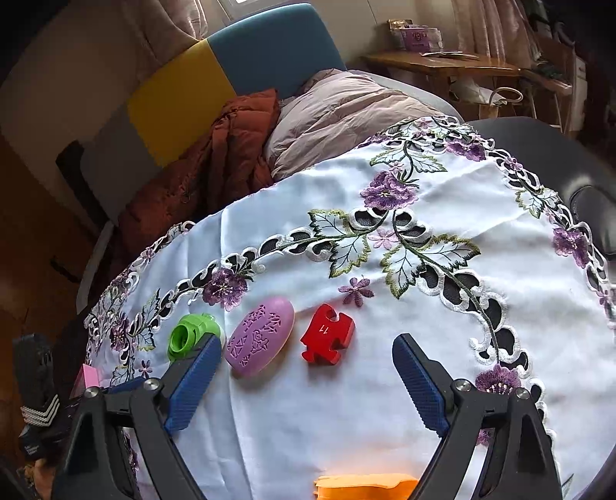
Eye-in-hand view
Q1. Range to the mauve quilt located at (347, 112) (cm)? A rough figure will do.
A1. 38

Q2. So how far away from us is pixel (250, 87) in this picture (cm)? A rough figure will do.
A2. 58

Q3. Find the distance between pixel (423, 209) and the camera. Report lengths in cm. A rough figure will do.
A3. 22

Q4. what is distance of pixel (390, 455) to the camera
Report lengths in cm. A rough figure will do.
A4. 12

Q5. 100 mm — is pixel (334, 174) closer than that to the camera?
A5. No

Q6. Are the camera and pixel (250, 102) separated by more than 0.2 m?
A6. Yes

